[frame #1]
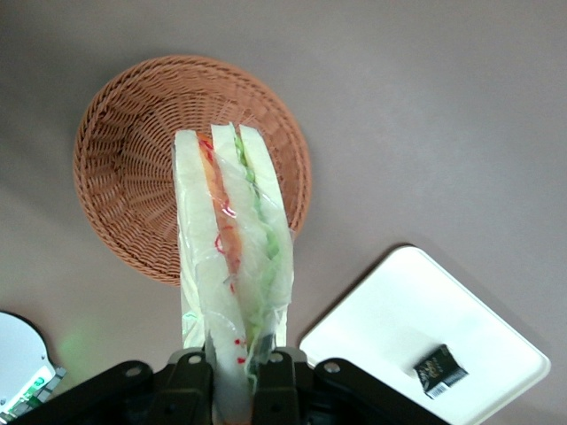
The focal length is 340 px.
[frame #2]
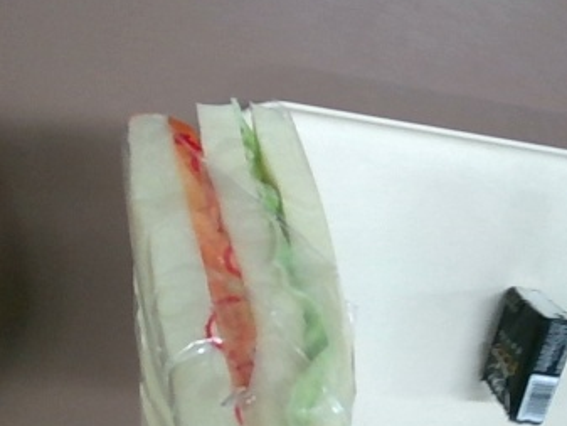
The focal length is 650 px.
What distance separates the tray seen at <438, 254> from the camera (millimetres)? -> Approximately 414 mm.
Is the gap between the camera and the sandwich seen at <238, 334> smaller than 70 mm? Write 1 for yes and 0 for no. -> 0
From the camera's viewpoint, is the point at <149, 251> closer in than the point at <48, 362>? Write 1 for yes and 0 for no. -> 1
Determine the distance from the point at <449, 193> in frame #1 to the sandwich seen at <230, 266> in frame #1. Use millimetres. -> That's roughly 440 mm.
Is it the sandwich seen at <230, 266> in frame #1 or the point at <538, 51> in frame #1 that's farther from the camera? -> Looks like the point at <538, 51> in frame #1.
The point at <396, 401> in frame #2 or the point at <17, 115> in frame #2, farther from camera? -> Probably the point at <396, 401> in frame #2.
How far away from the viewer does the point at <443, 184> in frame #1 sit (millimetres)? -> 484 mm from the camera.
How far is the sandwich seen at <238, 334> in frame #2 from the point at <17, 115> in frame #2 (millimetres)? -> ~279 mm
